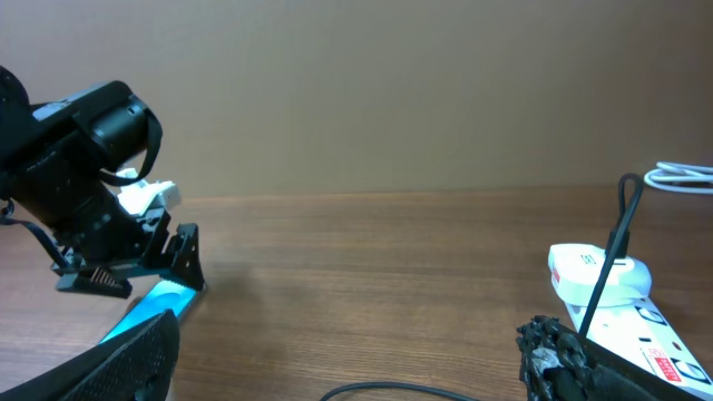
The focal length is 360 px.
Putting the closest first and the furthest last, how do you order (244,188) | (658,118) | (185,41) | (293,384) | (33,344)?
1. (293,384)
2. (33,344)
3. (658,118)
4. (185,41)
5. (244,188)

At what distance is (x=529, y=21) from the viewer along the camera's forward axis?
49.0cm

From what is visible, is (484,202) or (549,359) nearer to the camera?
(549,359)

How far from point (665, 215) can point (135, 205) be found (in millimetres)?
640

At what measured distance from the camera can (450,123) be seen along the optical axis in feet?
1.869

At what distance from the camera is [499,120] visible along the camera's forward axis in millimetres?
555

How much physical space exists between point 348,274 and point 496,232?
0.675ft

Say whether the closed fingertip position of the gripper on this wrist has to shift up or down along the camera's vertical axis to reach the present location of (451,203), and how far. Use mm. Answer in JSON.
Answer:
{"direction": "up", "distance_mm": 29}

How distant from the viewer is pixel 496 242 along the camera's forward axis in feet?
1.490

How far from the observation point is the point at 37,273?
0.520 meters

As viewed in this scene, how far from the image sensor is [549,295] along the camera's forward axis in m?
0.357

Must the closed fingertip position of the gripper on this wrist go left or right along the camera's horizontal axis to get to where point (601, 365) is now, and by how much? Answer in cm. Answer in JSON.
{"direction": "right", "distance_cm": 4.7}

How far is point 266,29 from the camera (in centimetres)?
55.8

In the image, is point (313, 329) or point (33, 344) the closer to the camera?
point (313, 329)

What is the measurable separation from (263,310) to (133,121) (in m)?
0.225

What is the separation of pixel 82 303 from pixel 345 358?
0.346 meters

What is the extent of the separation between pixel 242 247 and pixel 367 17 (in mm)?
380

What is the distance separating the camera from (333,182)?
25.70 inches

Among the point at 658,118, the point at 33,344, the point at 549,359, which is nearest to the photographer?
the point at 549,359

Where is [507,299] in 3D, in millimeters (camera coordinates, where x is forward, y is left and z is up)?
(361, -155, -100)

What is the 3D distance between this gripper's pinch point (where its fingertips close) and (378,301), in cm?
29.7

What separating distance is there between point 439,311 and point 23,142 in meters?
0.371

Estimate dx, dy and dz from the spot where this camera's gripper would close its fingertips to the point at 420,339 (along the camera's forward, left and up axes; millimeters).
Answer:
(233, -62, -92)

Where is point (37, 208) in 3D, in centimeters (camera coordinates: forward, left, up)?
(28.4, 25.1, -0.7)

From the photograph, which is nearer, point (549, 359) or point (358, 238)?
point (549, 359)

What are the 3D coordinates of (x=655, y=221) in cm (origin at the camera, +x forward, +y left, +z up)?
(45.6, -38.6, -2.8)

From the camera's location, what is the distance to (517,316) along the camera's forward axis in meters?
0.338
